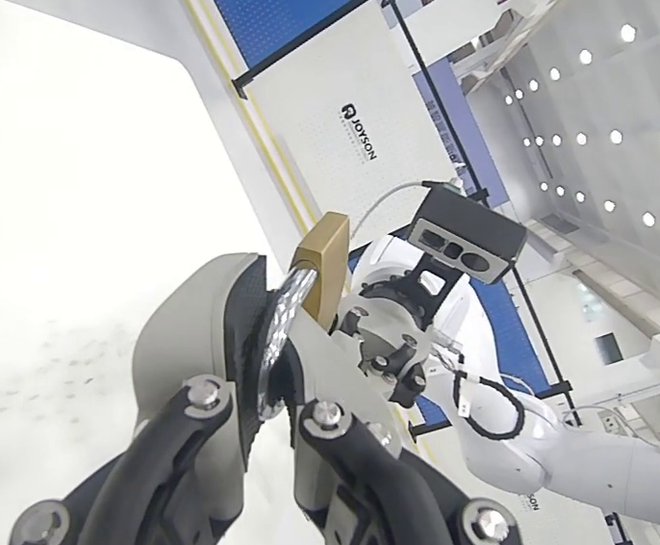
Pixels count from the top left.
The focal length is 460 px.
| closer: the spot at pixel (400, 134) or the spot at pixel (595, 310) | The spot at pixel (400, 134) |
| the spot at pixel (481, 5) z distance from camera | 4.68 meters |
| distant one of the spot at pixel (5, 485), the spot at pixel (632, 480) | The spot at pixel (632, 480) |
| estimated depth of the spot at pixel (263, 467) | 0.49 meters |
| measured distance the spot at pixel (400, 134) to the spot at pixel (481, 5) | 2.63 meters |
